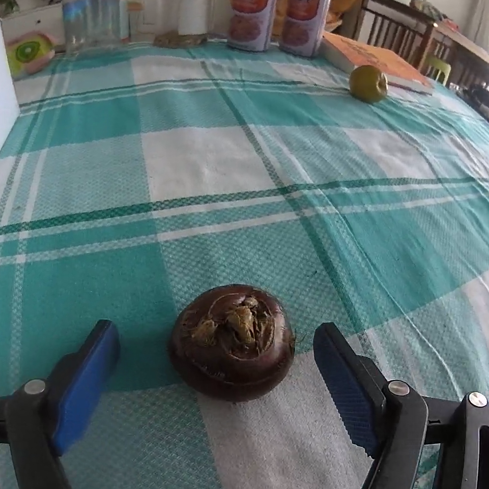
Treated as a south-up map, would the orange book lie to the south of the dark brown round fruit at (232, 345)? Yes.
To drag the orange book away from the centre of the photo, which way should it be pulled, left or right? Right.
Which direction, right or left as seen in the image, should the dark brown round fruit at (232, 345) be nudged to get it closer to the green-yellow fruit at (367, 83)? Right.
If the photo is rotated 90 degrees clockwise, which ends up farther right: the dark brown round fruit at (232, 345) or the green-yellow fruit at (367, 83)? The green-yellow fruit.
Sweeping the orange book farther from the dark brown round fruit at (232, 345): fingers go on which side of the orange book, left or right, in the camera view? Left.
